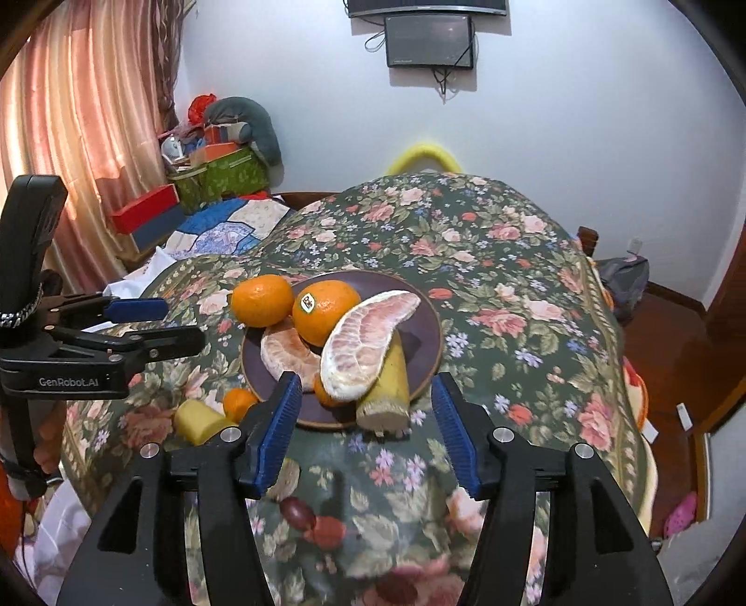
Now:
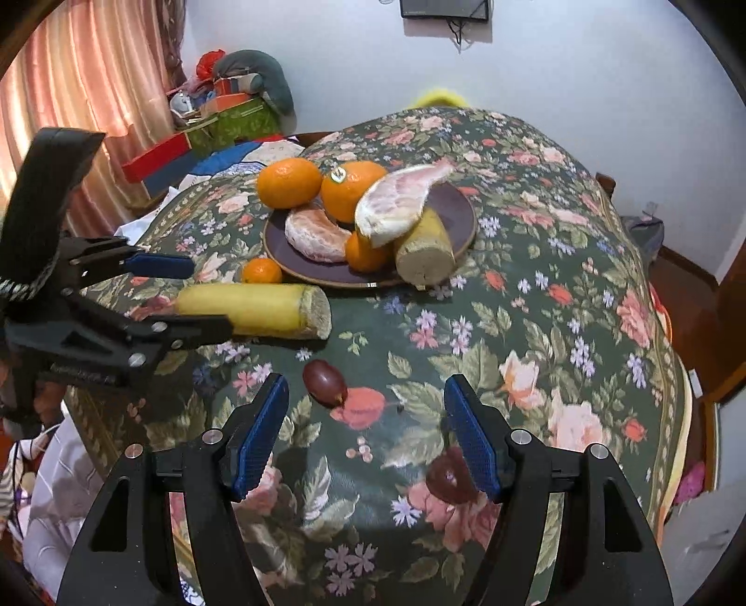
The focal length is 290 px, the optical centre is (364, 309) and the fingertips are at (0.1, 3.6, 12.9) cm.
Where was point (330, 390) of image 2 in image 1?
[301, 521]
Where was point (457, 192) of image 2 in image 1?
[426, 305]
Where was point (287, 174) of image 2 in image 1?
[258, 299]
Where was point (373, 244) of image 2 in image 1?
[335, 401]
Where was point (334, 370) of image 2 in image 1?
[304, 505]
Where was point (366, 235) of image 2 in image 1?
[328, 393]
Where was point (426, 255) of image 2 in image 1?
[382, 416]
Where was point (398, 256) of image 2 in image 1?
[357, 414]
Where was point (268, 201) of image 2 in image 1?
[243, 320]
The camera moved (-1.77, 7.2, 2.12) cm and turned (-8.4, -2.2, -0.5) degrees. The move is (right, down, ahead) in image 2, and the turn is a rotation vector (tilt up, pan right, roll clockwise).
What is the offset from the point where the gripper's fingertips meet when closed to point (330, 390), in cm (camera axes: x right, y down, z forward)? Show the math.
Match in image 1: (301, 521)
Lens distortion: too large to triangulate
Depth ≈ 14.2 cm
Right of the camera = (x - centre x) * depth / focal length = (330 - 364) * 14.2 / 290 = -1.7 cm
Down from the camera = (y - centre y) * depth / focal length = (390 - 309) * 14.2 / 290 = 4.0 cm
Offset = (right, down, depth) - fingertips = (-1.7, 4.0, 14.2) - (0.1, 3.6, 12.9) = (-1.8, 0.4, 1.3) cm
Between the fingers? maybe
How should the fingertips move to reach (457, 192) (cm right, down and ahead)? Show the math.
Match in image 1: (426, 305)
Lens distortion: too large to triangulate
Depth ≈ 25.8 cm
Right of the camera ≈ 9.1 cm
Down from the camera ≈ -11.5 cm
Offset = (right, down, depth) - fingertips = (9.1, -11.5, 25.8) - (0.1, 3.6, 12.9) = (9.0, -15.1, 12.9) cm
Between the fingers? no
